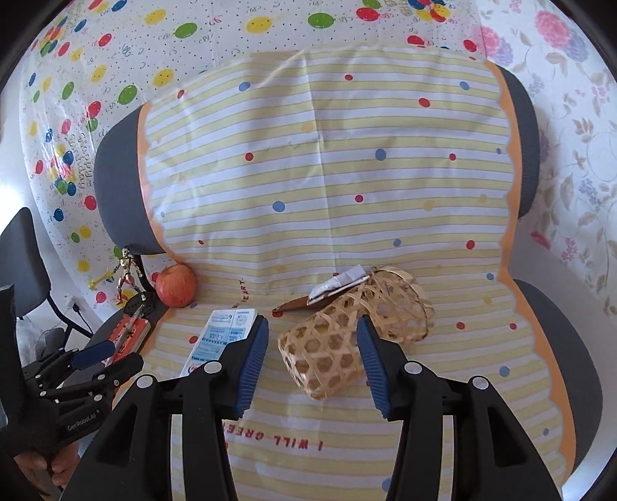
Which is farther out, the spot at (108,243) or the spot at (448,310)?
I think the spot at (108,243).
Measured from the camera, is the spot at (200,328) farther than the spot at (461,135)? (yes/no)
Yes
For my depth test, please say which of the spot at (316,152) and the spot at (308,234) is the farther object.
The spot at (308,234) sits farther back.
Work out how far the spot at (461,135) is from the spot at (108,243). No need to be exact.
My estimate is 80 centimeters.
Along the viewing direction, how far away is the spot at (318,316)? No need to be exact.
20 centimeters from the camera.
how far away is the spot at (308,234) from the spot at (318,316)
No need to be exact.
Somewhere around 13 centimeters.
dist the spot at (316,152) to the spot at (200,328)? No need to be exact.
28 centimeters
